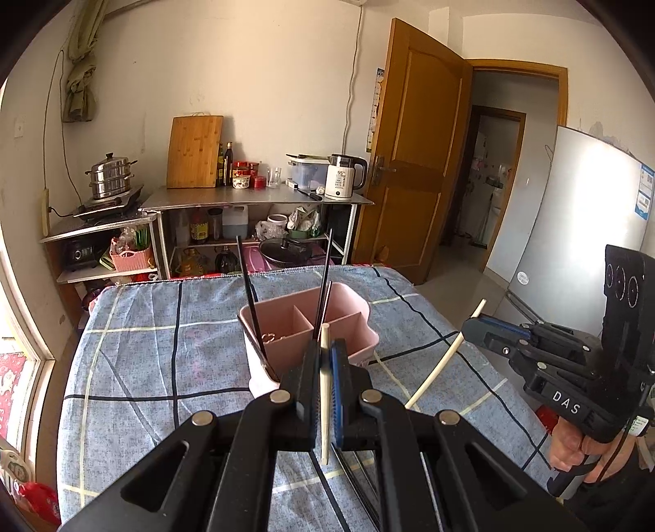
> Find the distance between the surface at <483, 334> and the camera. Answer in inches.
From the lens, the surface at <483, 334> is about 5.8 in away.
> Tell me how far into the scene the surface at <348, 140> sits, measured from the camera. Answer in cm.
Seen from the camera, the surface at <348, 140> lies at a depth of 151.8 cm.
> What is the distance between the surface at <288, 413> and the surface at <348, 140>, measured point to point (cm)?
From the surface at <288, 413> to the surface at <348, 140> it is 176.6 cm.
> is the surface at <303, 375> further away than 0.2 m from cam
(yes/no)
No
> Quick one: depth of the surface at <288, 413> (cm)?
The distance between the lens and the surface at <288, 413> is 7.5 cm.
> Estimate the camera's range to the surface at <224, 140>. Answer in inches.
The depth of the surface at <224, 140> is 48.4 in.
